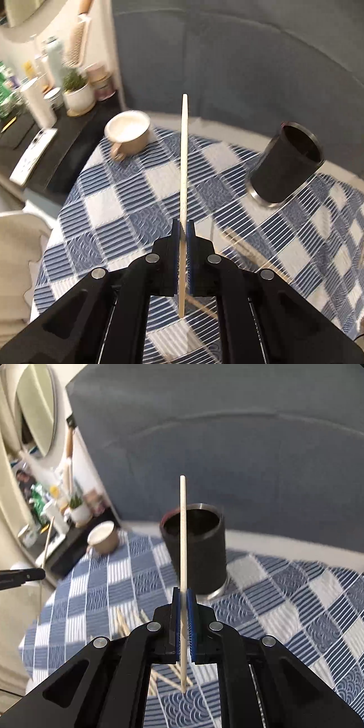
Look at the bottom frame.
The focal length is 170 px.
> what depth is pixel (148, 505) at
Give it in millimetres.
546
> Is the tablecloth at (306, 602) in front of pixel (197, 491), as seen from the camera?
yes
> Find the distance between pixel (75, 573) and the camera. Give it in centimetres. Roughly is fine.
50
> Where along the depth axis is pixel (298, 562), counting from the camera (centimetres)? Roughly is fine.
35
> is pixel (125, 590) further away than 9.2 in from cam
yes
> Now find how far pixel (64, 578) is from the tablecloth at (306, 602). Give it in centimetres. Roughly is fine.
70
